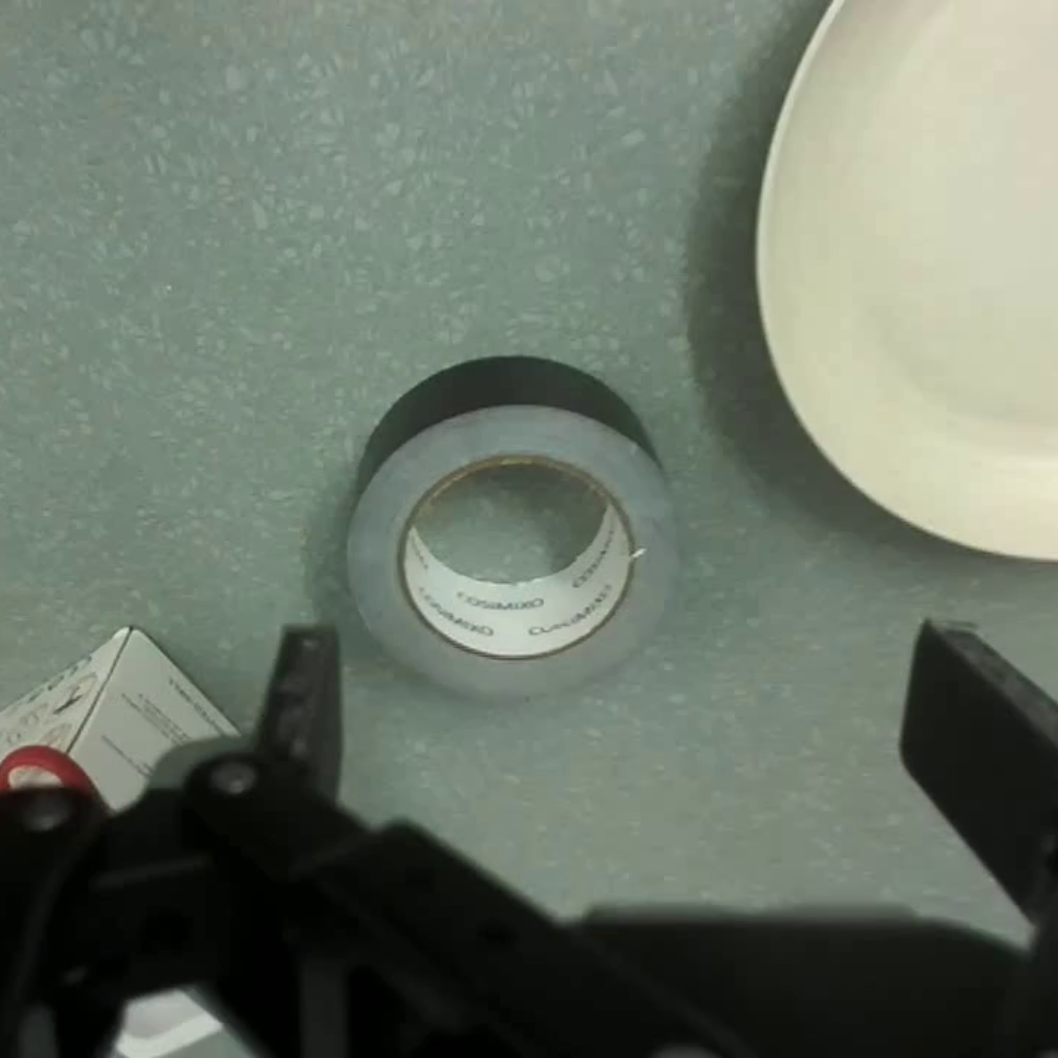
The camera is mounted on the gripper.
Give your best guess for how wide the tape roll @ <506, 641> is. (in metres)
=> Maybe 0.111 m.
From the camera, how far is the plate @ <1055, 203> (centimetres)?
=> The depth is 36.1 cm.
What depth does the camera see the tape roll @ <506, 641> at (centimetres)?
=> That's 40.4 cm.
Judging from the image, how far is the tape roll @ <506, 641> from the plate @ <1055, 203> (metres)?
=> Just about 0.239 m.
